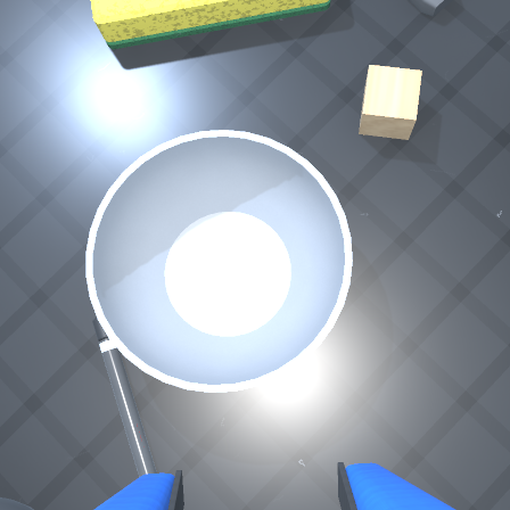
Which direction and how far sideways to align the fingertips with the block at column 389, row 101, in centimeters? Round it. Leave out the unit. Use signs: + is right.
+6

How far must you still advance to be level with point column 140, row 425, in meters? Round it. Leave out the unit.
0.19

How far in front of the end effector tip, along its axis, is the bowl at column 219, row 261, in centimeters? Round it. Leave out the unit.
22

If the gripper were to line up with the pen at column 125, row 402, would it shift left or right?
left

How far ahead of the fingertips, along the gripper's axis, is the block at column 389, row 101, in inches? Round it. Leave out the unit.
9

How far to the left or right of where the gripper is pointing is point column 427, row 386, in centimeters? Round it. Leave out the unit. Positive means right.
+8

